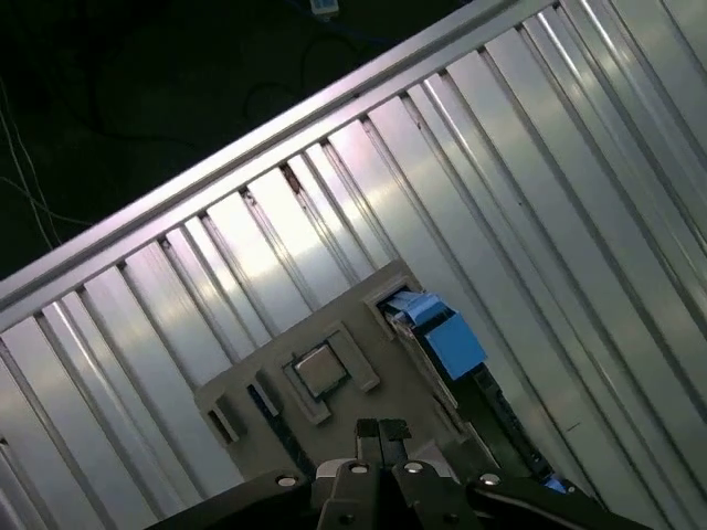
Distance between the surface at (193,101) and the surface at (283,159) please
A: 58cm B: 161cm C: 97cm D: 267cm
C: 97cm
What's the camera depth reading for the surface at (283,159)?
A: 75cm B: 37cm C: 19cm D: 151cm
B: 37cm
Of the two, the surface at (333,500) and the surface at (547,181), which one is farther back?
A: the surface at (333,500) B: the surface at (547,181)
B: the surface at (547,181)
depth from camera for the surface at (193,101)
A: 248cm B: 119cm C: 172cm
B: 119cm
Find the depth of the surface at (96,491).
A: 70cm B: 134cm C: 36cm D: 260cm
C: 36cm
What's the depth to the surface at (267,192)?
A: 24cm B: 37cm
B: 37cm
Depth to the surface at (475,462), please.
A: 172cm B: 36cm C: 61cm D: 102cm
B: 36cm
